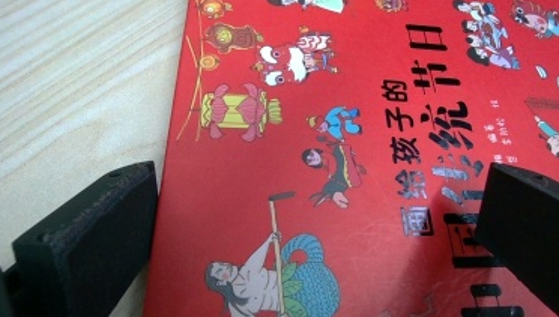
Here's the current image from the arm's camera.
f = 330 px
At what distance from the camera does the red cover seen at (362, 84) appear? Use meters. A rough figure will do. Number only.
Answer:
0.10
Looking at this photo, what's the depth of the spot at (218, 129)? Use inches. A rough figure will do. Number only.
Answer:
4
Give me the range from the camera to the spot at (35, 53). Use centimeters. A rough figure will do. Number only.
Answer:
12
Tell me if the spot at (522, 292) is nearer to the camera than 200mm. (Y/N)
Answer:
Y
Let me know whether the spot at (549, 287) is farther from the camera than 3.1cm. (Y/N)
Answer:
Y
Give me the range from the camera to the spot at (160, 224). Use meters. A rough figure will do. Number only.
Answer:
0.08
